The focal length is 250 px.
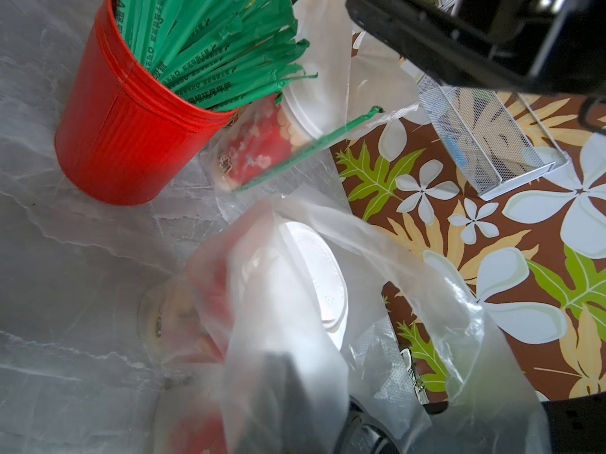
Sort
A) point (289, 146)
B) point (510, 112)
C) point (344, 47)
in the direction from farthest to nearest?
point (510, 112) > point (289, 146) > point (344, 47)

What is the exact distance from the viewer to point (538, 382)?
57.5 centimetres

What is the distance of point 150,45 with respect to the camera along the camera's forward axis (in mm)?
181

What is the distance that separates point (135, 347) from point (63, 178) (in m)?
0.16

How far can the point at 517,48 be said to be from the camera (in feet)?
0.34

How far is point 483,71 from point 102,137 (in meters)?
0.24

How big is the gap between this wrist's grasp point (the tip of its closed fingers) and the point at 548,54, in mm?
146

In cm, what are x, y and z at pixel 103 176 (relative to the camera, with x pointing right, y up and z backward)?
(-17.8, 4.2, -20.9)

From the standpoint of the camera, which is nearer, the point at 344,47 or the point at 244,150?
the point at 344,47

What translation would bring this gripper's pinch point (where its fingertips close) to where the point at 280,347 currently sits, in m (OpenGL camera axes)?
(0.000, 0.003, -0.010)

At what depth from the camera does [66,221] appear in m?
0.21

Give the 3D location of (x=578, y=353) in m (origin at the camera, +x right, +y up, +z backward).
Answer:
(0.520, -0.225, -0.544)

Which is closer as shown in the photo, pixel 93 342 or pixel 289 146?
pixel 93 342

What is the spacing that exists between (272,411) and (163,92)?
0.563 ft

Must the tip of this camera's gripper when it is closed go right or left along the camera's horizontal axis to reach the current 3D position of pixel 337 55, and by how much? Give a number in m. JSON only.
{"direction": "right", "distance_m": 0.041}

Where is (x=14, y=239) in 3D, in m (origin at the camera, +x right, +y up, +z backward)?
(-0.225, -0.009, -0.176)

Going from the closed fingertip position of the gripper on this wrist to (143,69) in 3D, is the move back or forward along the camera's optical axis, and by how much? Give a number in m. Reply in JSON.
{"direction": "forward", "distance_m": 0.048}

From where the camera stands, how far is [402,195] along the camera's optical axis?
2.381 ft

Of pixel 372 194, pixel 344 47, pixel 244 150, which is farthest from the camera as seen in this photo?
pixel 372 194

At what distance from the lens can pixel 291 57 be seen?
0.665 ft

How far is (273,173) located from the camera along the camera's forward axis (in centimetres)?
34.0

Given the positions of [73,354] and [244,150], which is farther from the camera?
[244,150]

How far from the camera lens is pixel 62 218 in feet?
0.67

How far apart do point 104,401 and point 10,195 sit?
0.569 feet

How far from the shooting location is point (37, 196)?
19.5 cm

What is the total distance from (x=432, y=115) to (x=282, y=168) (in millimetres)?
437

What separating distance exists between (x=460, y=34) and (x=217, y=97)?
161 millimetres
